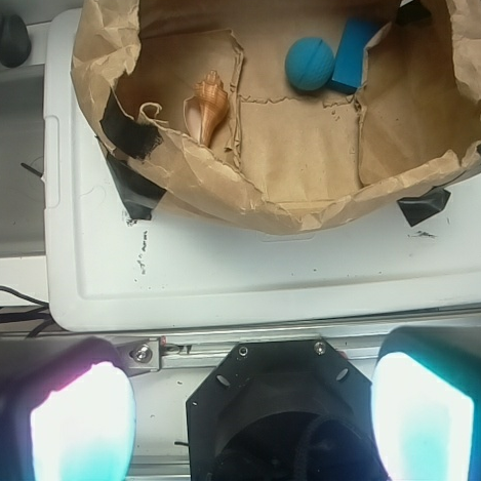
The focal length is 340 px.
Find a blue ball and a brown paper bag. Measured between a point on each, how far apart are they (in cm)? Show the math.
Blue ball: pixel (310, 59), depth ≈ 26.0 cm
Brown paper bag: pixel (293, 162), depth ≈ 28.1 cm
Gap in the image plane ≈ 7.8 cm
Depth gap = 28.1 − 26.0 = 2.1 cm
Total distance = √(gap in the image plane² + depth gap²) = √(7.8² + 2.1²) = 8.1 cm
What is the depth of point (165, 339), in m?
0.270
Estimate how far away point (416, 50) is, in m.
0.272
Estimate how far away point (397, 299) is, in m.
0.270
